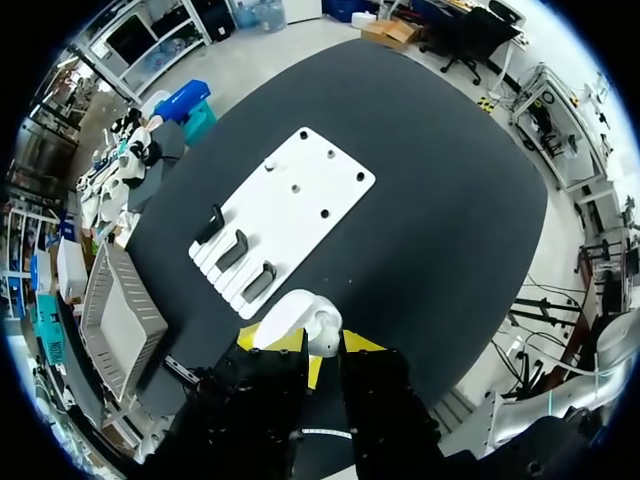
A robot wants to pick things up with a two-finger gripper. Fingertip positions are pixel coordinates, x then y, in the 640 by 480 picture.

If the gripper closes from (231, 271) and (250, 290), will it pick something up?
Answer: No

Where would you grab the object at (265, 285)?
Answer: [[253, 272], [274, 292]]

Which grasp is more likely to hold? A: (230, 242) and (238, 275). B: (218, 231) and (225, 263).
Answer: A

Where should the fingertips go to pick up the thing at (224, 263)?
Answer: [[228, 244], [247, 263]]

